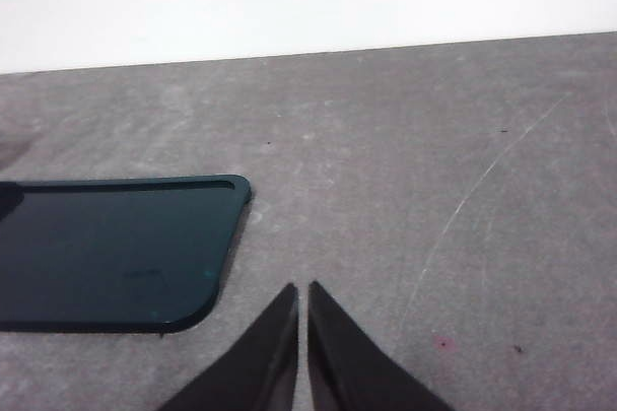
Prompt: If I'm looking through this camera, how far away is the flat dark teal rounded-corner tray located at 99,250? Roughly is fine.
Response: About 34 centimeters.

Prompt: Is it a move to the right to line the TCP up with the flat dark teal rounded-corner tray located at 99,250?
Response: Nope.

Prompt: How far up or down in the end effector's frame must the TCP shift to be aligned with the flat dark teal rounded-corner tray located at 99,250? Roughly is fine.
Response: 9 centimeters down.

